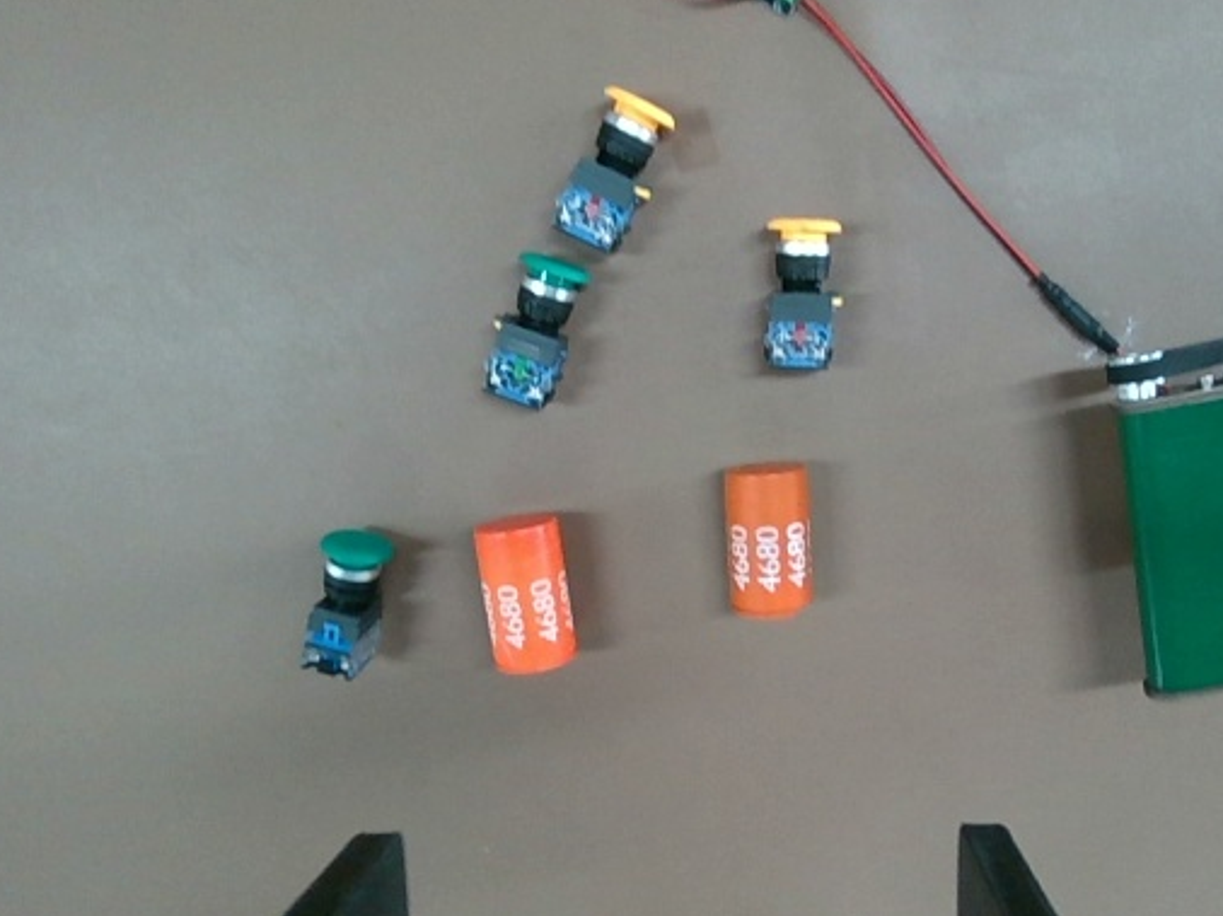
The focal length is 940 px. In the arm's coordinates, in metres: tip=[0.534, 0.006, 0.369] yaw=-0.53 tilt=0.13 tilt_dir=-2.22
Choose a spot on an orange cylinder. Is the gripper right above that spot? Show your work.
Orange cylinder: pixel (523, 569)
Spot straight below the gripper: (738, 474)
Error right in the picture ≈ -0.116 m
Error up in the picture ≈ -0.049 m
Picture right, in the arm's axes = (cos(yaw), sin(yaw)) = (cos(-0.53), sin(-0.53)) = (0.863, -0.506)
Picture up, in the arm's axes = (-sin(yaw), cos(yaw)) = (0.506, 0.863)
Move = error right × picture right + error up × picture up = -0.116 × (0.863, -0.506) + (-0.049) × (0.506, 0.863) = (-0.125, 0.016) m
Target = tip + move = (0.534, 0.006) + (-0.125, 0.016) = (0.409, 0.022) m
Length of the move = √((-0.125)² + 0.016²) = 0.126 m
Lined up (within 0.02 m)? 0.126 ≥ 0.02, so no
